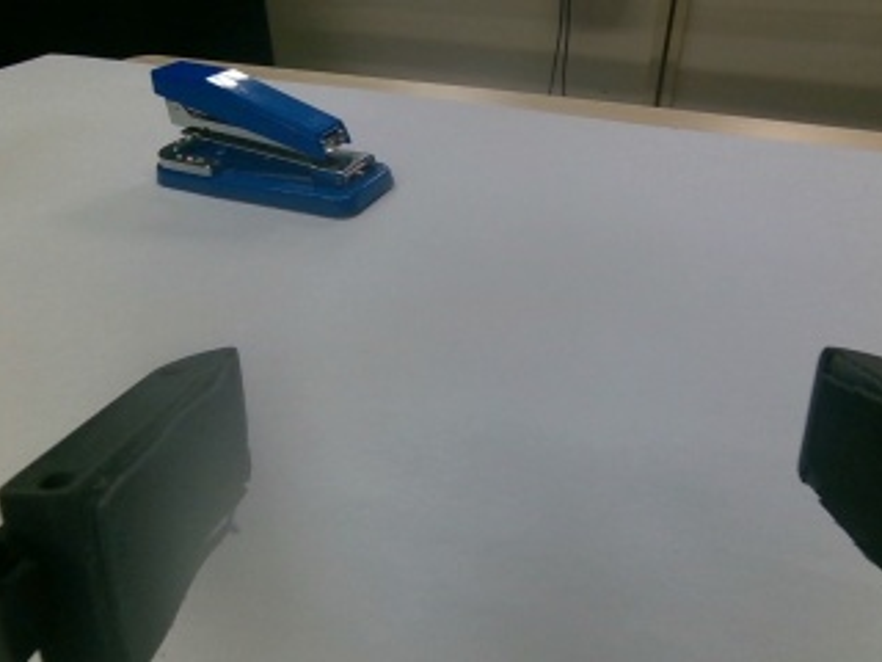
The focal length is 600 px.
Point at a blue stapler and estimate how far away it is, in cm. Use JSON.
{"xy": [260, 153], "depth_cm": 31.1}
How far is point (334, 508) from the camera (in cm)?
16.5
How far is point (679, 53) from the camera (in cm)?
135.3
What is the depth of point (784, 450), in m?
0.18
